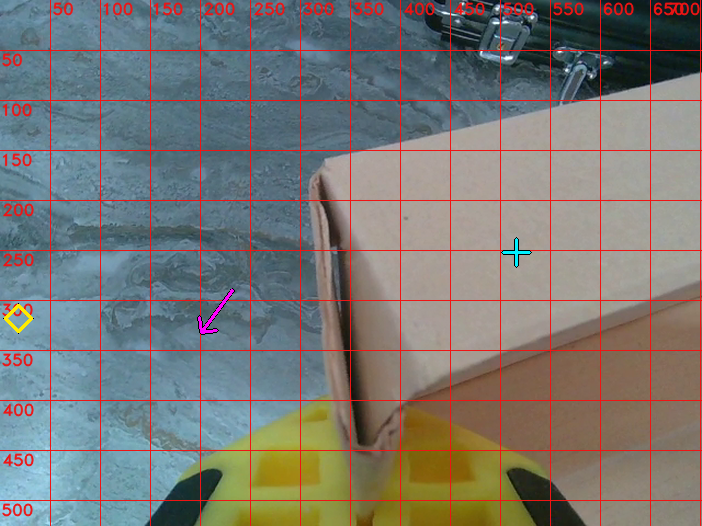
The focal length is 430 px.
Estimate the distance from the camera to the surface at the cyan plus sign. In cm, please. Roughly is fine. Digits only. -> 7
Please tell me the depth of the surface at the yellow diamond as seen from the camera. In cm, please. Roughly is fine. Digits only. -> 27
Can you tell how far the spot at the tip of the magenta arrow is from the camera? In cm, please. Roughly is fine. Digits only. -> 26
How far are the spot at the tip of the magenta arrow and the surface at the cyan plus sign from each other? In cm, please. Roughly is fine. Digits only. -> 23
